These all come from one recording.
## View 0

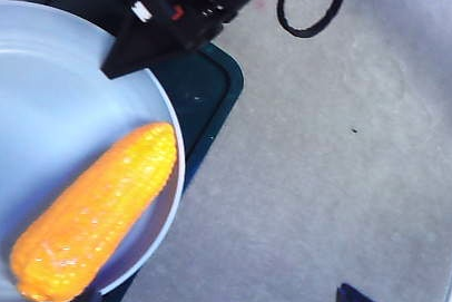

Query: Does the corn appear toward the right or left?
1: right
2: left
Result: 2
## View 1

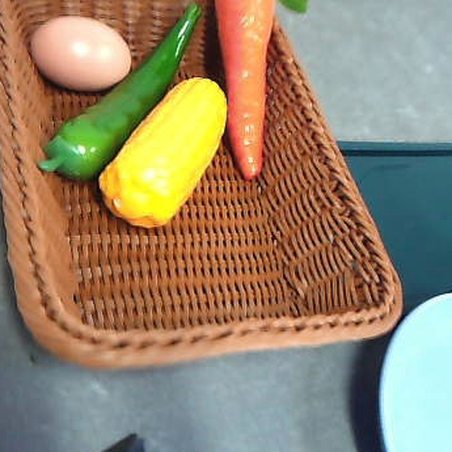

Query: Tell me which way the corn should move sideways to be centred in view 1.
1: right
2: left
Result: 1
